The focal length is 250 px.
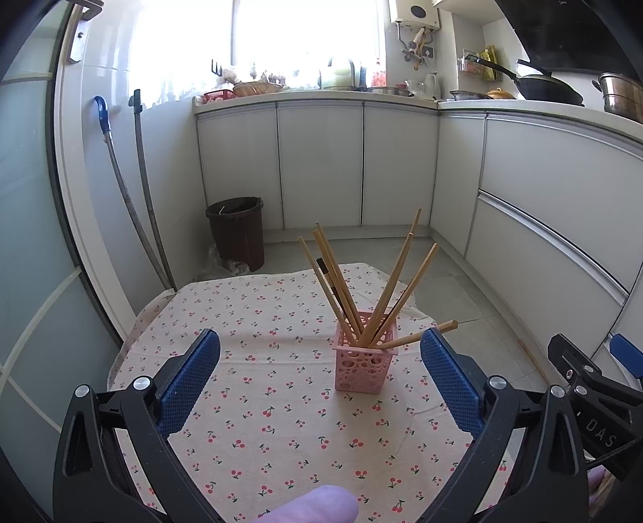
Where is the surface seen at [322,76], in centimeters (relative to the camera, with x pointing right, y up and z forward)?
(0.6, 119.1, 125.9)

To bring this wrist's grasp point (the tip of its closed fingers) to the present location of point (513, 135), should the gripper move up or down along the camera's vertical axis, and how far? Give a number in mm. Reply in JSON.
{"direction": "up", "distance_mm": 461}

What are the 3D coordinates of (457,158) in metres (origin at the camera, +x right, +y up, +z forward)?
(0.623, 0.474, 0.935)

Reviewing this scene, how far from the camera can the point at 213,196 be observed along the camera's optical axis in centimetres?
115.7

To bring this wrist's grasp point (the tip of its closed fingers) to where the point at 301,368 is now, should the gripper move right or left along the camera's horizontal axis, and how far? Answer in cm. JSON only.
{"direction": "left", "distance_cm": 3.1}

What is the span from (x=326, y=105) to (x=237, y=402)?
3.784ft

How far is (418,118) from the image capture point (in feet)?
3.326

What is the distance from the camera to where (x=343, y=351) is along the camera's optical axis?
0.912 feet

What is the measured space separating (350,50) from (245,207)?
4.399 ft

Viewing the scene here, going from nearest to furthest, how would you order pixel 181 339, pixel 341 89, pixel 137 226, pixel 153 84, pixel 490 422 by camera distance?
1. pixel 490 422
2. pixel 181 339
3. pixel 137 226
4. pixel 153 84
5. pixel 341 89

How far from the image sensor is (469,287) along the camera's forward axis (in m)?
0.956

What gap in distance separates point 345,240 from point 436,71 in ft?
4.687

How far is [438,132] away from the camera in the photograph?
1.048 meters

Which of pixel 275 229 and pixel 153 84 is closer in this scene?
pixel 153 84

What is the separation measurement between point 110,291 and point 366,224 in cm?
118.5

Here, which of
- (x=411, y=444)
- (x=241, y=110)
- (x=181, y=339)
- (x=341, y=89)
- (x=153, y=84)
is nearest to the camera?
(x=411, y=444)

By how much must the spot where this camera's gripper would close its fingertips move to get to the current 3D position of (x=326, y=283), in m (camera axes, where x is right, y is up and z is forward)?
(0.007, 0.008, 0.202)

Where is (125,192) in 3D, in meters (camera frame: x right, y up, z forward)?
(-0.480, 0.174, 0.452)

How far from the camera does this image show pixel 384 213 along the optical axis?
1277 mm

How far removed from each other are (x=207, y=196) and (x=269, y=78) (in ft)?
3.179

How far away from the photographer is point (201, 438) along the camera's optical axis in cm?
24.6

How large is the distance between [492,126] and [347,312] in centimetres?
88.8

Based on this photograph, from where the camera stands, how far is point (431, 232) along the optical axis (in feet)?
4.392

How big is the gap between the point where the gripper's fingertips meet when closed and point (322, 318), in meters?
0.333

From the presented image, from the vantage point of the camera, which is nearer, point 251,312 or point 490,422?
point 490,422

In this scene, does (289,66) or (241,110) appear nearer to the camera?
(241,110)

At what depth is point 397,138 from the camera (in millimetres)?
1068
